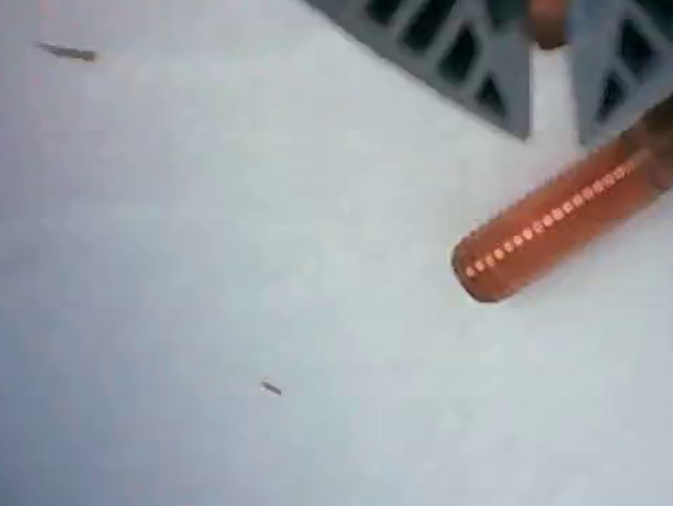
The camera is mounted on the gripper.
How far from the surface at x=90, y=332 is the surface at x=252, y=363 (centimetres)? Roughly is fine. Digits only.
4
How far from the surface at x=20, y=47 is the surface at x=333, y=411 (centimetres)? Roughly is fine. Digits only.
14
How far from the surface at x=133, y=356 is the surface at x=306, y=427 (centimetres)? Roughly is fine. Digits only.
5
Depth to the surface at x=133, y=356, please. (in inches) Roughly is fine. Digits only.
7
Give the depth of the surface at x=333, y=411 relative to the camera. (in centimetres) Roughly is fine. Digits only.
17
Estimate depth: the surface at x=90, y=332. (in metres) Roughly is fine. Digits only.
0.17
